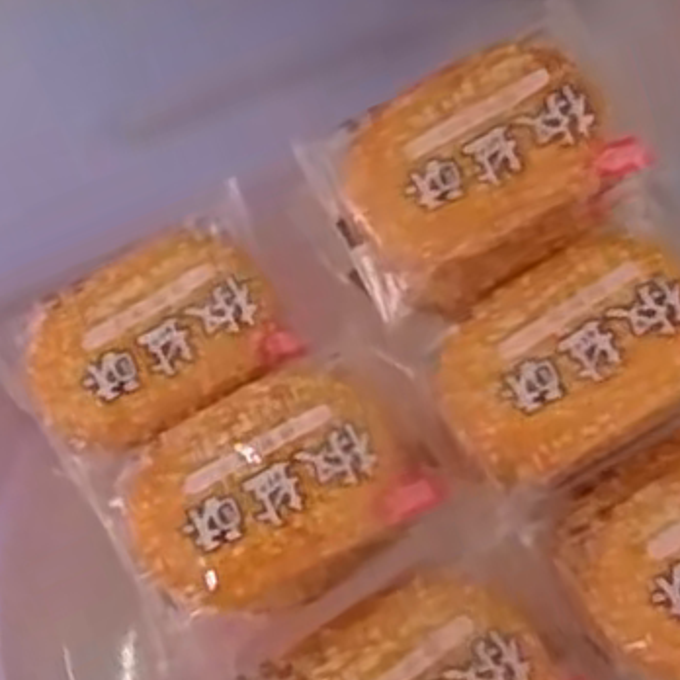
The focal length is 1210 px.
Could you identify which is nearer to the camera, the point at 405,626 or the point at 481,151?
the point at 405,626

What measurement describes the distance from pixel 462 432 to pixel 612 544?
0.05 m

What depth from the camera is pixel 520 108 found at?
344 millimetres

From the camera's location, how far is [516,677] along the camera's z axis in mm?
305

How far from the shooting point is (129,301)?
359 millimetres

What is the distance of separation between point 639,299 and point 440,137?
2.86 inches

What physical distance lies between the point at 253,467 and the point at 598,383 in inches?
3.72

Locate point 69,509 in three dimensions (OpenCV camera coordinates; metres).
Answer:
(-0.084, 0.052, 0.374)

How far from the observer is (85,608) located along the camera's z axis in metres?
0.37

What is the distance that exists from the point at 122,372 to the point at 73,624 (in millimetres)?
79

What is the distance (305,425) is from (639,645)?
10.3cm

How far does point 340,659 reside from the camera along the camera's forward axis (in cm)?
31.1

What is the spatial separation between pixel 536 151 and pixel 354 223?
0.06m

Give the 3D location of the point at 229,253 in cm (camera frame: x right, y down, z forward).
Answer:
(-3.3, -2.6, 36.1)

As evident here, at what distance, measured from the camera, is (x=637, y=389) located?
0.32 metres

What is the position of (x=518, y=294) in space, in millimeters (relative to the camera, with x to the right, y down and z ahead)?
(49, -13, 337)

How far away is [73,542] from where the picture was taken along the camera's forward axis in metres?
0.37

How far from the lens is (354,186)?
1.156 feet

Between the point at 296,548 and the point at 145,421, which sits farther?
the point at 145,421

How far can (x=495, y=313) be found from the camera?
336 mm
